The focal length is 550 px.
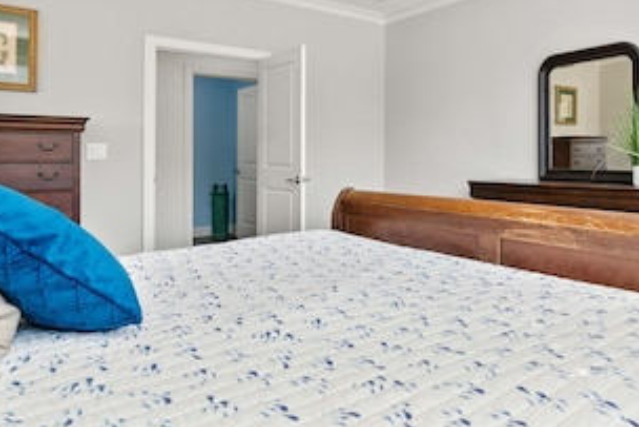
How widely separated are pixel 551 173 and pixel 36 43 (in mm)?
3580

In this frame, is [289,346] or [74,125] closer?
[289,346]

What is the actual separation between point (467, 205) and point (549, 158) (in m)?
1.99

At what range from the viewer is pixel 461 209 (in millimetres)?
2053

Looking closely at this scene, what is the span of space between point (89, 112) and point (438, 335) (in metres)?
3.78

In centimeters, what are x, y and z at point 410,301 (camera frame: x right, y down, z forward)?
(24, 21, 136)

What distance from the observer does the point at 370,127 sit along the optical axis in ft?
17.6

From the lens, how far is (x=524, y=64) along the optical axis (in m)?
3.87

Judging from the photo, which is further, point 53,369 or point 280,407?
point 53,369

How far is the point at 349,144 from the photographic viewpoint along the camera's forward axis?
5.28 metres

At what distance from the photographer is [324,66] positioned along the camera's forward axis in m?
5.11

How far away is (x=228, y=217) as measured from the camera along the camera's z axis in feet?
25.3

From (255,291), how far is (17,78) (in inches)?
127

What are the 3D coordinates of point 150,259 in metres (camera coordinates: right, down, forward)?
(-0.52, 0.14, 2.05)

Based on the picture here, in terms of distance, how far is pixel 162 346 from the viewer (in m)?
1.17

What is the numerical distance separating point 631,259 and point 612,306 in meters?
0.35

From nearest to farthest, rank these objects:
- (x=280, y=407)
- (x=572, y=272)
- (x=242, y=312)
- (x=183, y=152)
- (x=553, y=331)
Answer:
(x=280, y=407) → (x=553, y=331) → (x=242, y=312) → (x=572, y=272) → (x=183, y=152)

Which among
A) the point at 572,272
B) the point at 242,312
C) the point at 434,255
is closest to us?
the point at 242,312

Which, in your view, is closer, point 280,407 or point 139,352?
point 280,407

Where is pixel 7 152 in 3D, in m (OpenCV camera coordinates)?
(-1.65, -0.37, 3.56)

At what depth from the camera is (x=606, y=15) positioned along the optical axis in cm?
320

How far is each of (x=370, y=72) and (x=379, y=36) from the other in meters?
0.39

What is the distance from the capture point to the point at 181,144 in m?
6.26
